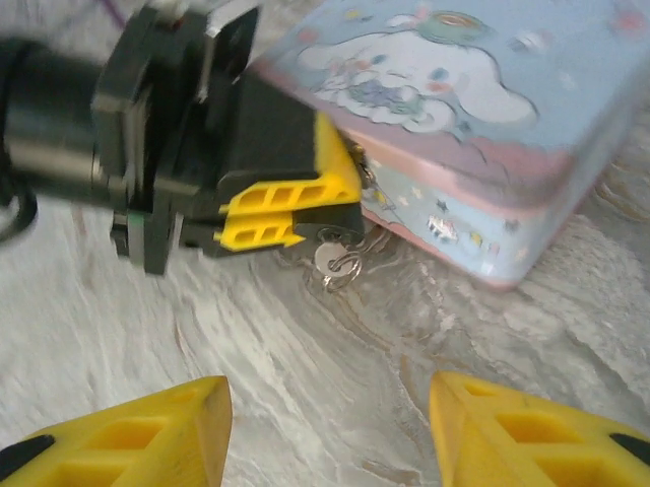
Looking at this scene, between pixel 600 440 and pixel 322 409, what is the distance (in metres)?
0.142

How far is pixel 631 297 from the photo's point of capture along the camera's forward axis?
0.176 m

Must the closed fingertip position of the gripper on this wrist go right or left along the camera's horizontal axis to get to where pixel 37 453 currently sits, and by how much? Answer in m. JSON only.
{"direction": "left", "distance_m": 0.046}

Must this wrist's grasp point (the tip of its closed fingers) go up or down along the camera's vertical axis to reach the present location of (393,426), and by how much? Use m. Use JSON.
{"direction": "down", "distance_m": 0.045}

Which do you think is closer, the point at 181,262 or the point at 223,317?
the point at 223,317

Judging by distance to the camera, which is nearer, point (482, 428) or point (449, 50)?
point (482, 428)

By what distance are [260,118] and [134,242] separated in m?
0.071

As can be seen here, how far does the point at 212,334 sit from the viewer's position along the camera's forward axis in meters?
0.224

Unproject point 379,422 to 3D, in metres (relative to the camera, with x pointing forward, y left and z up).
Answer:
(0.177, -0.024, -0.080)

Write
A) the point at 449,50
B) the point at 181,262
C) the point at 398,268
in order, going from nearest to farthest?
the point at 449,50
the point at 398,268
the point at 181,262

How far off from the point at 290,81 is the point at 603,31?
138 mm

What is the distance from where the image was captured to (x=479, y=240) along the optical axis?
16.4cm

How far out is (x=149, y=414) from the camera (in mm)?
72

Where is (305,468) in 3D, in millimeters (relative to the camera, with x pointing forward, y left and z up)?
(175, 9, -100)

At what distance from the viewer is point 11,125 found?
12.4cm

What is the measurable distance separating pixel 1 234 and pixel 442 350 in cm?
18.0

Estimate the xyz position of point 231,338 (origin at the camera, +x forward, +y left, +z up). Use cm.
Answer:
(22.0, 5.3, -5.2)

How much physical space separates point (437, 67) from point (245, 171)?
0.103 meters

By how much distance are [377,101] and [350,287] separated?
0.096 m

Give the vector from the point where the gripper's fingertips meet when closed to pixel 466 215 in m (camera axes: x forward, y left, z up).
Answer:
(0.063, -0.054, 0.047)

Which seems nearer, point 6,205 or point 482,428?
point 482,428

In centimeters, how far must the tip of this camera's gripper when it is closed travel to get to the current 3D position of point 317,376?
10.7

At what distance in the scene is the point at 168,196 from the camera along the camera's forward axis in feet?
0.442

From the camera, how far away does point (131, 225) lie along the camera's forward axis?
14.9 centimetres

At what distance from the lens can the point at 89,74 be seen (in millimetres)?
134

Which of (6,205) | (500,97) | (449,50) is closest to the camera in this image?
(6,205)

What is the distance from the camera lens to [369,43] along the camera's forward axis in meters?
0.202
